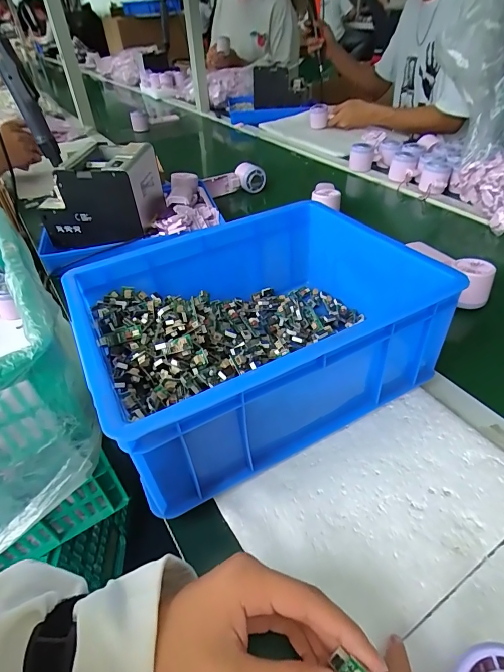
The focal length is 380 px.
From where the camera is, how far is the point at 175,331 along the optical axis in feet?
1.238

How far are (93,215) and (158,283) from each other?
24.7cm

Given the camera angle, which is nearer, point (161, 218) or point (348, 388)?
point (348, 388)

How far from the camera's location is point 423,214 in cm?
82.7

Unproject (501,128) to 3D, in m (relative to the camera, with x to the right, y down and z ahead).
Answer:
(0.455, -0.378, 0.696)

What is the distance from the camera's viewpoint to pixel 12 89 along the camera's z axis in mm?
588

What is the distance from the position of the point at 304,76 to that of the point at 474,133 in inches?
29.36

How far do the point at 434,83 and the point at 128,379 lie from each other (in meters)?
1.209

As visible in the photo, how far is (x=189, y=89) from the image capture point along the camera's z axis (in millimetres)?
1477

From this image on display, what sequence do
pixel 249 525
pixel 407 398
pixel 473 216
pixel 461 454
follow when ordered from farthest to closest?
pixel 473 216
pixel 407 398
pixel 461 454
pixel 249 525

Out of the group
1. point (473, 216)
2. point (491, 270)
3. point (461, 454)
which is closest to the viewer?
point (461, 454)

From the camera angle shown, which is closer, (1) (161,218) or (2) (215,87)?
(1) (161,218)

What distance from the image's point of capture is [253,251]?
0.515 metres

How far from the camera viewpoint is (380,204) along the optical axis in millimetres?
953

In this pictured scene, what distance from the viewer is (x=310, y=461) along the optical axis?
362 mm

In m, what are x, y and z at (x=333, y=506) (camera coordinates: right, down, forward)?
(0.071, 0.148, 0.330)

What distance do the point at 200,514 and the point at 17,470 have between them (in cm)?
28.9

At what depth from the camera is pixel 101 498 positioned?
0.648 metres

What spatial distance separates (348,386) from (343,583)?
0.157 metres

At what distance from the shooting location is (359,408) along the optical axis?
38.7cm

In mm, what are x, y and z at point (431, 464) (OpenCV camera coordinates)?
(167, 119, 353)

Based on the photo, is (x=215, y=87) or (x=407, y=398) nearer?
(x=407, y=398)

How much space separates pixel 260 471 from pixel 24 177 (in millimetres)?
953
